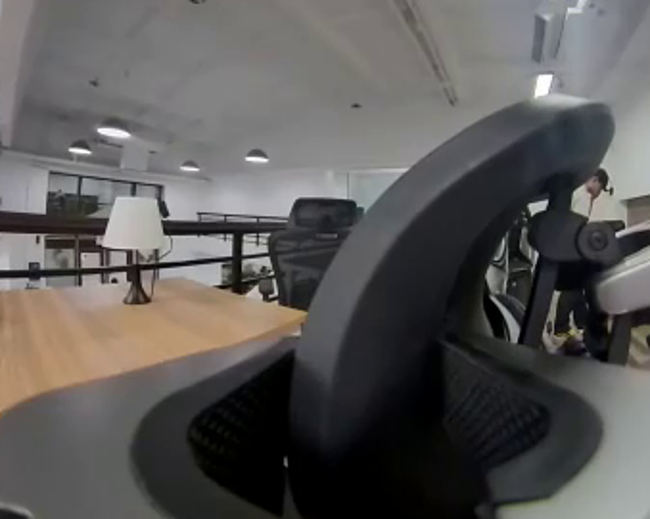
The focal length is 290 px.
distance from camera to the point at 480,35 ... 2.50 m.
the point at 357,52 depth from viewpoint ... 3.30 m.
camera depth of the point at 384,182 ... 5.14 m.
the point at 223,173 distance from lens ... 5.97 m.
